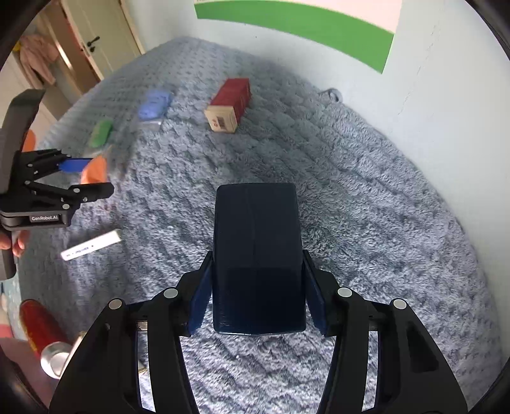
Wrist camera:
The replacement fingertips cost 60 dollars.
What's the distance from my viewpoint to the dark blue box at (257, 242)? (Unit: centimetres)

10.8

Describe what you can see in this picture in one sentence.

A black gripper has a dark box between its fingers over a fuzzy grey textured cover, with a red box and several other small items lying around and another gripper at the left.

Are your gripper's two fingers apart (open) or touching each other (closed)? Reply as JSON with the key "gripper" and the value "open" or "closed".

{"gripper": "open"}

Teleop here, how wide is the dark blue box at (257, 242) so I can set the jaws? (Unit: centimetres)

5.0

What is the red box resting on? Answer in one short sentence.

The red box is on the fuzzy grey cover.

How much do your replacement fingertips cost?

60 dollars

